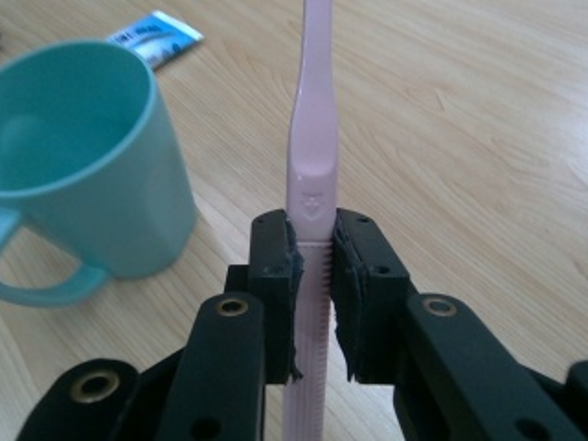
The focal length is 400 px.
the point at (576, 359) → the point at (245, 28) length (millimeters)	327
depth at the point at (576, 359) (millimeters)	197
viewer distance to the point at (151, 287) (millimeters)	224
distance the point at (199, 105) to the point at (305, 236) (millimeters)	237
